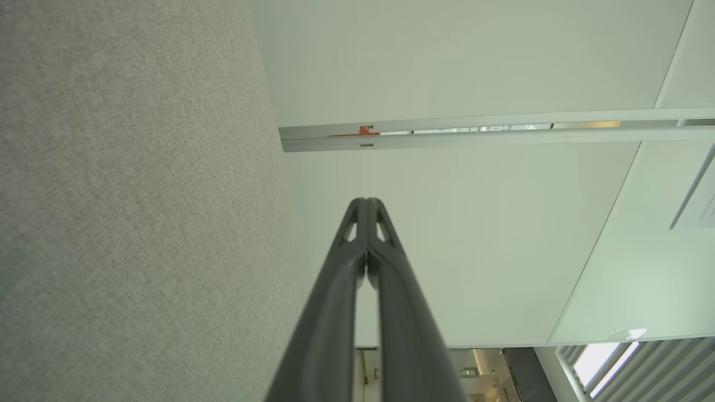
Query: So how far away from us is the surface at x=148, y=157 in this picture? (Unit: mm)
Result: 171 millimeters
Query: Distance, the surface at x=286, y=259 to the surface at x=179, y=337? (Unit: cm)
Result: 21.2 centimeters
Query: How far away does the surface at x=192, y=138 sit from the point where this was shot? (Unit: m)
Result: 0.212 meters
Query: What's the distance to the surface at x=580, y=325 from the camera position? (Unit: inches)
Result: 43.3 inches
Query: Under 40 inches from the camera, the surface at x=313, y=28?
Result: Yes
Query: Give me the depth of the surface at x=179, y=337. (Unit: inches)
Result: 7.5 inches
